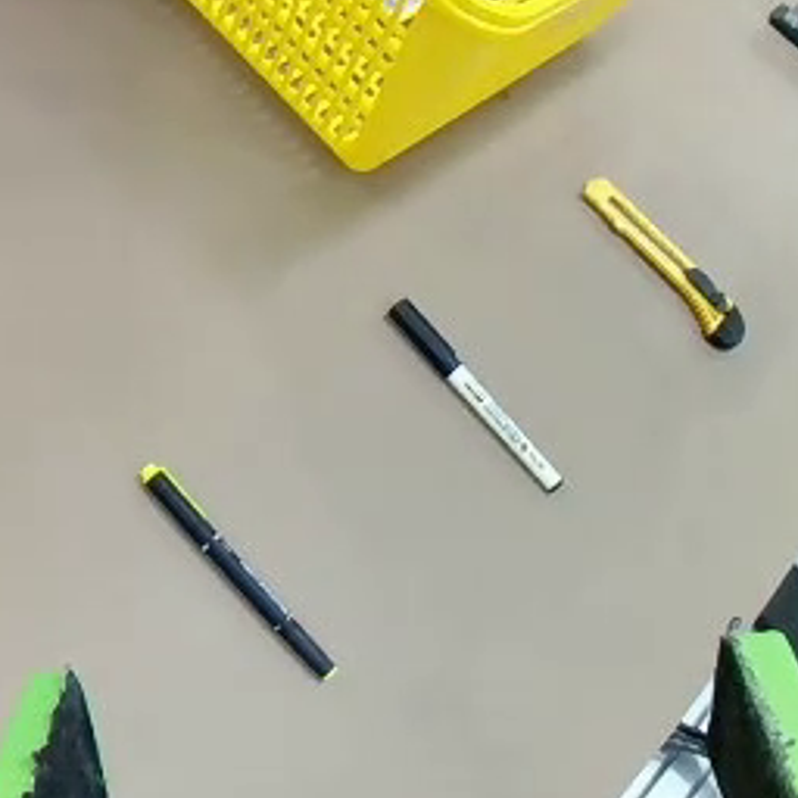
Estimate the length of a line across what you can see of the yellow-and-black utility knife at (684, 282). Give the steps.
Real size ≈ 14.5 cm
Edges: (595, 179), (738, 344)
Size in pixels = √((738 − 595)² + (344 − 179)²) = 218 px
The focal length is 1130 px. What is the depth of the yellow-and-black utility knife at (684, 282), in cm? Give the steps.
Distance = focal length × real size ÷ size in pixels = 1130 × 14.5 ÷ 218 = 75.2 cm
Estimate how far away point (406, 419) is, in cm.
61.0
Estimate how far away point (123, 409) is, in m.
0.56
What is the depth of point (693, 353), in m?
0.70
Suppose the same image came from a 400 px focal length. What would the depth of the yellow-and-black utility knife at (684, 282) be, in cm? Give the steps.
Distance = focal length × real size ÷ size in pixels = 400 × 14.5 ÷ 218 = 26.6 cm
